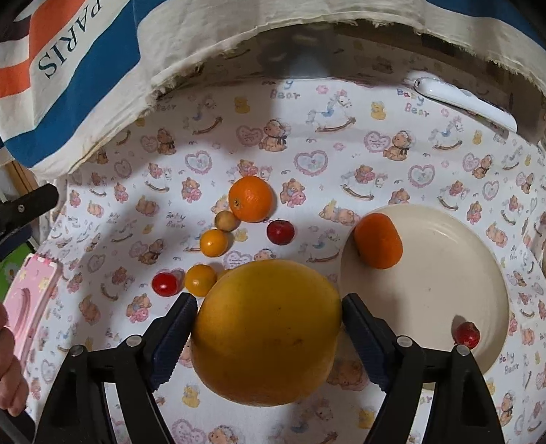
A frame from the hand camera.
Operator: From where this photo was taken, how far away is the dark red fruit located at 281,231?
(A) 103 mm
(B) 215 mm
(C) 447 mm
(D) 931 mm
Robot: (B)
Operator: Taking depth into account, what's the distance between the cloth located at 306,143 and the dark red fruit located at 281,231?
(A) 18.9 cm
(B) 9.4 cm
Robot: (B)
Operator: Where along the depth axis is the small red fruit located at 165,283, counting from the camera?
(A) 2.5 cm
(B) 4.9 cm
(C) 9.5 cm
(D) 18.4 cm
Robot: (D)
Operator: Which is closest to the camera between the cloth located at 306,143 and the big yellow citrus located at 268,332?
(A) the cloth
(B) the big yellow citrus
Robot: (B)
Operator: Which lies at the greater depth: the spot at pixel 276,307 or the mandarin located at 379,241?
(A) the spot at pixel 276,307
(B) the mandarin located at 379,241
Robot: (B)
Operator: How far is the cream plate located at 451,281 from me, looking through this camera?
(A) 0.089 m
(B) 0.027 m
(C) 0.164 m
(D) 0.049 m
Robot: (C)
